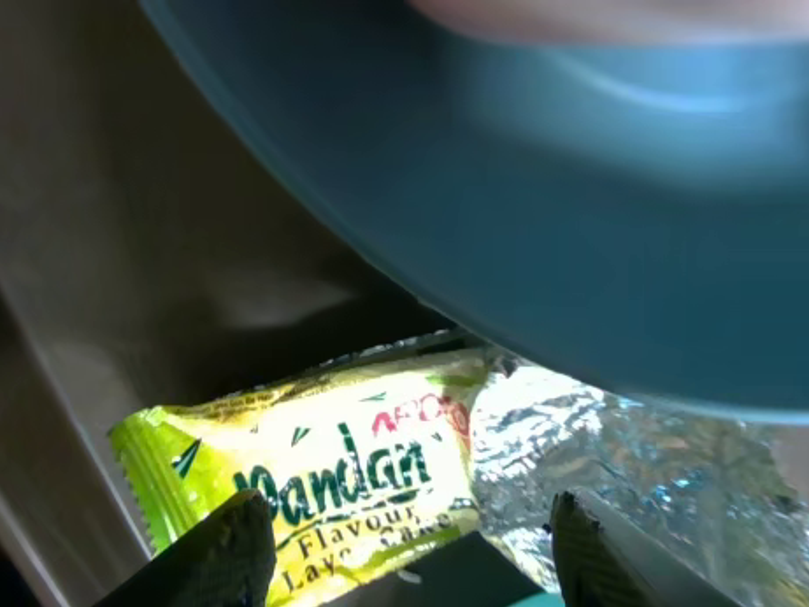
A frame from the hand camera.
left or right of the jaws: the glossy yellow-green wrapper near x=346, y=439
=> left
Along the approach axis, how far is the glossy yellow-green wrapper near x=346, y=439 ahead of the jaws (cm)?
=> 1.5 cm
